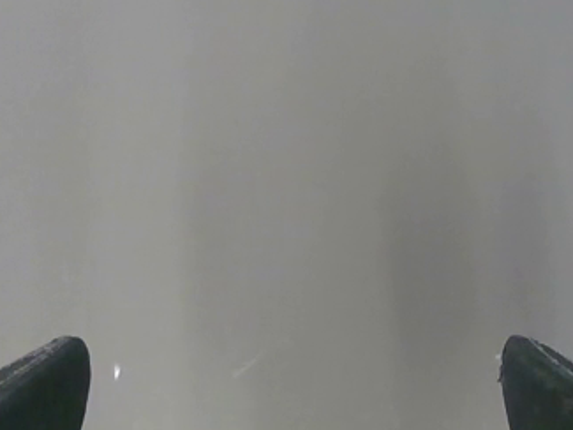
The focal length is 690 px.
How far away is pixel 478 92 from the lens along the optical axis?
295 millimetres

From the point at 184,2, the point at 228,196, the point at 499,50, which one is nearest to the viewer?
the point at 499,50

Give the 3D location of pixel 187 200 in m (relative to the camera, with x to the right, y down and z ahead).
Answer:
(-0.048, -0.007, 0.343)

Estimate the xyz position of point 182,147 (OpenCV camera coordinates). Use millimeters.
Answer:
(-52, -33, 350)

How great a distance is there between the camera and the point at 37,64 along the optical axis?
400 mm

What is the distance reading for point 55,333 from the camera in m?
0.361

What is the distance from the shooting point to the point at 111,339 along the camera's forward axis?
13.65 inches

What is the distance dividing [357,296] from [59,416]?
0.606 ft

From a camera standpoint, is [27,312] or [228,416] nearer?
[228,416]

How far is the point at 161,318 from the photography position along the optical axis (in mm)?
337

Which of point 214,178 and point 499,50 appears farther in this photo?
point 214,178

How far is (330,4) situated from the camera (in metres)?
0.331

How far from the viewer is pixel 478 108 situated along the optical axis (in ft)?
0.962

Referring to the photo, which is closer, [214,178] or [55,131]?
[214,178]

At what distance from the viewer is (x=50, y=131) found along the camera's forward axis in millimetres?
387

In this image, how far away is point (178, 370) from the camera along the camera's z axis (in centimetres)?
32.8

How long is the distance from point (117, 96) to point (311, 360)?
0.577 ft

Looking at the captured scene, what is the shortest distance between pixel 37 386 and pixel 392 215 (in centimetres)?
20.3

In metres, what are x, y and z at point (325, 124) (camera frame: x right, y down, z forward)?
(0.018, -0.041, 0.321)

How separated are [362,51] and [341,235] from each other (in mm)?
85

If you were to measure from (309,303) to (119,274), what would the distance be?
10.5 centimetres

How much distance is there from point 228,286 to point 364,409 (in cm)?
8.6

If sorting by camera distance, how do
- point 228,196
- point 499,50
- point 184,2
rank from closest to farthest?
point 499,50, point 228,196, point 184,2
